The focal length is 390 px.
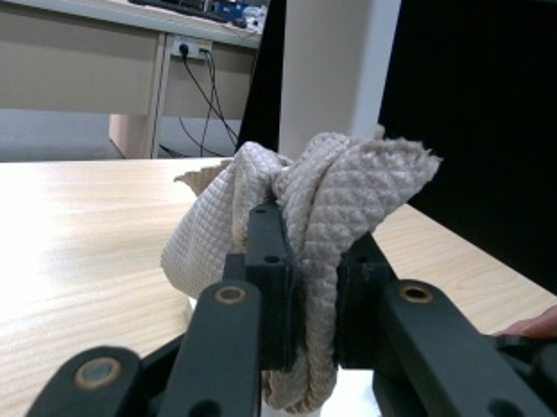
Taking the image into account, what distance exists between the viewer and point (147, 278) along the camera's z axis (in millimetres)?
317

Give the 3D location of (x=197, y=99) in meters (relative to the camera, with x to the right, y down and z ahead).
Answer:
(-0.369, -0.500, 1.764)

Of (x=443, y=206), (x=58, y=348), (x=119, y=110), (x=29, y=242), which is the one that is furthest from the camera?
(x=119, y=110)

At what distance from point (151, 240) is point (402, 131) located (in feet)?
3.696

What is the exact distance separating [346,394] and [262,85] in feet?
4.805

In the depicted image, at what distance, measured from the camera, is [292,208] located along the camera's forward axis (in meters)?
0.091

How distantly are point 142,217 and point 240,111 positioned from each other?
5.245ft

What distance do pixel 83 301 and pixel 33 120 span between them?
2291 mm

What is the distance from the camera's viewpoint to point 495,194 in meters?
1.106

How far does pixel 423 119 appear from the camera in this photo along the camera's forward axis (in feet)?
4.110

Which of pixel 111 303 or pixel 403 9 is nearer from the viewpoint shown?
pixel 111 303

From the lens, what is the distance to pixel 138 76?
156.7cm

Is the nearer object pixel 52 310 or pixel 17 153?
pixel 52 310

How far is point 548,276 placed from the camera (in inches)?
40.10

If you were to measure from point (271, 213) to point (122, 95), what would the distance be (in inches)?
65.90

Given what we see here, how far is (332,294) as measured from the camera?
82 millimetres

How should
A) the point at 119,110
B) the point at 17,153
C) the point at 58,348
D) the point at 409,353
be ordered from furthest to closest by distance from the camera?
the point at 17,153 → the point at 119,110 → the point at 58,348 → the point at 409,353

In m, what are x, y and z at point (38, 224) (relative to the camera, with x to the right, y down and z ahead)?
(-0.215, 0.014, 0.340)

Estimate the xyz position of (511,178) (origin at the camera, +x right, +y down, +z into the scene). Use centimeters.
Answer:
(63.7, -8.4, 107.2)

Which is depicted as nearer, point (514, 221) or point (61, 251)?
point (61, 251)

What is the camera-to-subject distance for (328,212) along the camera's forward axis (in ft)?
0.270

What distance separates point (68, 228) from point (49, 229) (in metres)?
0.016

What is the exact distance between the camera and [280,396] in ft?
0.294
